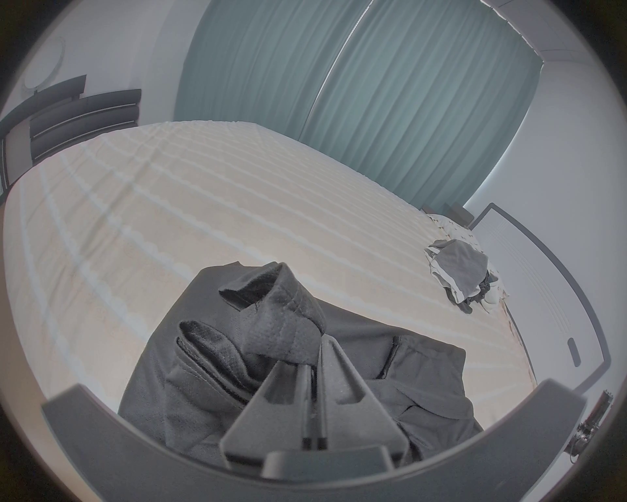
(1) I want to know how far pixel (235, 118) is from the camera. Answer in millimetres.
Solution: 1326
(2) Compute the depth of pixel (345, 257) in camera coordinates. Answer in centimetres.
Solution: 31.6
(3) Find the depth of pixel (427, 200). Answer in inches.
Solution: 56.2
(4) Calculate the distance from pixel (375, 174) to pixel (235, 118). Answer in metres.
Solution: 1.462
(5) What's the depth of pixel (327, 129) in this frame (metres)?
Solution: 1.271
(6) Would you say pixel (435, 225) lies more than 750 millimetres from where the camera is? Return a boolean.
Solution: True
